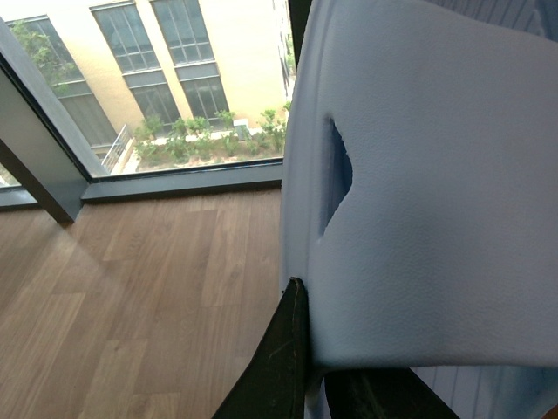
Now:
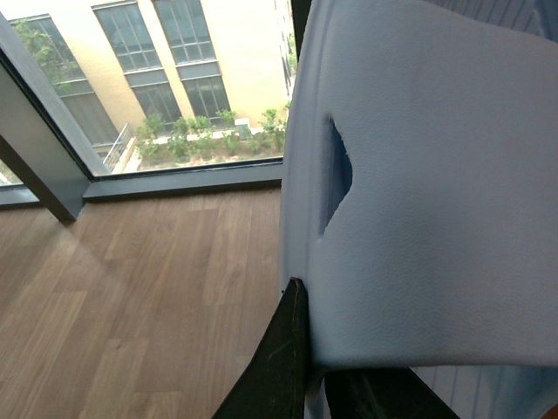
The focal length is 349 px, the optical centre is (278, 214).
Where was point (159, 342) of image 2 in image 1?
[158, 343]
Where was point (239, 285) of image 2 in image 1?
[238, 286]
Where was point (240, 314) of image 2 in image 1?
[238, 315]
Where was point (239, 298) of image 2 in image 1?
[238, 299]
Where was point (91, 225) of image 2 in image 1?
[90, 227]
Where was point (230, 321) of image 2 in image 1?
[229, 322]
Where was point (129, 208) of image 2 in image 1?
[128, 209]
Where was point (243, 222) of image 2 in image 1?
[242, 223]
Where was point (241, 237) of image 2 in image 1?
[239, 238]
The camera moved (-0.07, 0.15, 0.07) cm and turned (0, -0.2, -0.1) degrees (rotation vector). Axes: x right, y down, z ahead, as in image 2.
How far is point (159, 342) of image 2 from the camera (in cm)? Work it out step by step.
In image 1: (158, 343)
Lens distortion: small
With the camera's turn undone = (158, 343) rotated by (0, 0.2, 0.1) degrees = (159, 343)
Shift in y = 343 - 342 = 1 px, too small to triangulate
Depth by eye ~ 70.1 cm
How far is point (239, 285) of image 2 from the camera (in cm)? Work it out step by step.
In image 1: (238, 286)
Lens distortion: small
With the camera's turn undone = (238, 286) rotated by (0, 0.2, 0.1) degrees = (239, 286)
Shift in y = 286 - 285 = 1 px, too small to triangulate
Depth by eye ~ 75.4 cm
